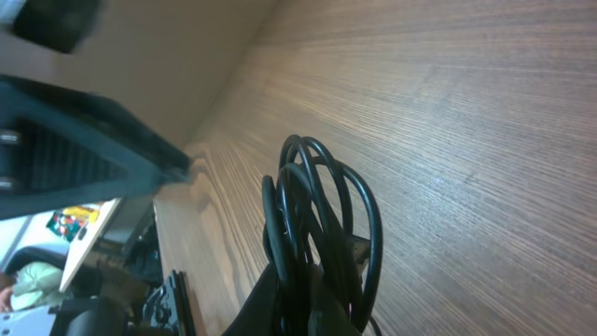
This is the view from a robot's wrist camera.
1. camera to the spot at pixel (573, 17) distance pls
23.7 centimetres.
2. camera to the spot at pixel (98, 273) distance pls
216.8 centimetres.
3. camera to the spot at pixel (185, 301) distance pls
47.4 centimetres.
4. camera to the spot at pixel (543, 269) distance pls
18.5 centimetres.
